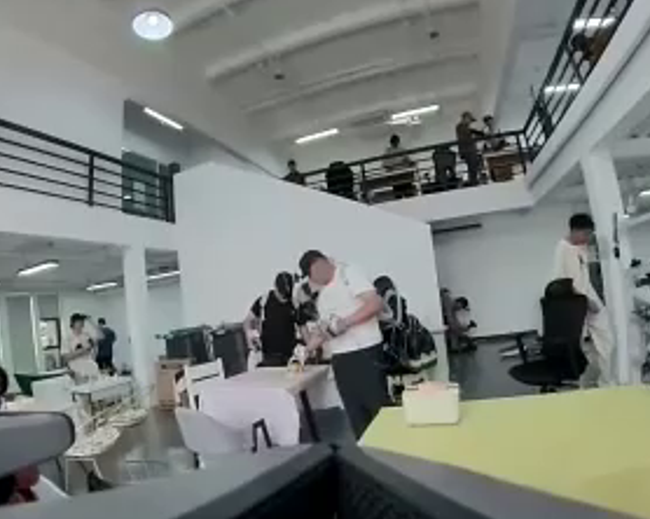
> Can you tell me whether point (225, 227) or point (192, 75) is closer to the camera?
point (225, 227)
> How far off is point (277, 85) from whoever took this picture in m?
7.39
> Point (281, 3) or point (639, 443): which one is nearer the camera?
point (639, 443)
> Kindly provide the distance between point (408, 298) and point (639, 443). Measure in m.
3.52
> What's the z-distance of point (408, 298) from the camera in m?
4.22
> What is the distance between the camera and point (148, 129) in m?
6.96
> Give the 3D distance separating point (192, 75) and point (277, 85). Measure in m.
1.86
